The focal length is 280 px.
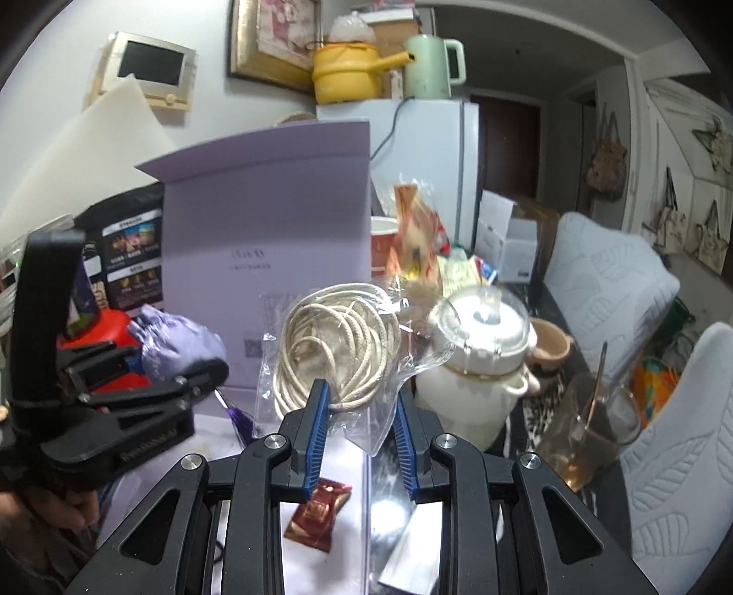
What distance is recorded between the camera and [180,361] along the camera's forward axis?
0.152 metres

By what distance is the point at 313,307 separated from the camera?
0.133 meters

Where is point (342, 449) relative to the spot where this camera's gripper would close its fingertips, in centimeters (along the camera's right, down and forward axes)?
(-1.9, 10.3, 13.3)

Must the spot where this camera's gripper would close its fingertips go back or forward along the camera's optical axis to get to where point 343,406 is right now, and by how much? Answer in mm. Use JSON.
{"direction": "back", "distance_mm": 20}

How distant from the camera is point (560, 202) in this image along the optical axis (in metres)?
2.341

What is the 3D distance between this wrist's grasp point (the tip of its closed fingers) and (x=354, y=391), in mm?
18

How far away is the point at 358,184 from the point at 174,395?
0.212 meters

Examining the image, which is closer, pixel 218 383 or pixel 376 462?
pixel 218 383

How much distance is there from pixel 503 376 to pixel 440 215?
0.713 metres

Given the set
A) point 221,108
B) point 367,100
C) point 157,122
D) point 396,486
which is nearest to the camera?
point 396,486

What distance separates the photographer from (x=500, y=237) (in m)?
0.576

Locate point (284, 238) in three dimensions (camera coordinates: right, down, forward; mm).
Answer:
(-67, -65, 237)

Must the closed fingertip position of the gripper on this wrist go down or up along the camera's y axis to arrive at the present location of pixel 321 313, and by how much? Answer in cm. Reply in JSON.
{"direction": "up", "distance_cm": 3.6}

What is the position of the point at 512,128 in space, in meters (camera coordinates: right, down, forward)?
(1.865, -2.253, 2.541)

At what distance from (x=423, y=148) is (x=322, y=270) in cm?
68.8

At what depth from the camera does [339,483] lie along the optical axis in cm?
22.4

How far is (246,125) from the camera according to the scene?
0.574m

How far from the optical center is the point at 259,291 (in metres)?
0.245

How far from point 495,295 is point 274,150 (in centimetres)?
22.3

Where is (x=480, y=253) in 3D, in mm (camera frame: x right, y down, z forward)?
(322, -157, 701)

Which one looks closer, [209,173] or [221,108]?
[209,173]

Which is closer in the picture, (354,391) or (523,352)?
(354,391)

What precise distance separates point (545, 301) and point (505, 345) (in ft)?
1.552

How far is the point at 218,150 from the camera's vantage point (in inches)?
7.69

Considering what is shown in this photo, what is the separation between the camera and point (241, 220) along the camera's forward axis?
235 millimetres

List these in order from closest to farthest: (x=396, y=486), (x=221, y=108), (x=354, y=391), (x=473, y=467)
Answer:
(x=473, y=467), (x=354, y=391), (x=396, y=486), (x=221, y=108)

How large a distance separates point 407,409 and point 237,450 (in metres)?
0.243
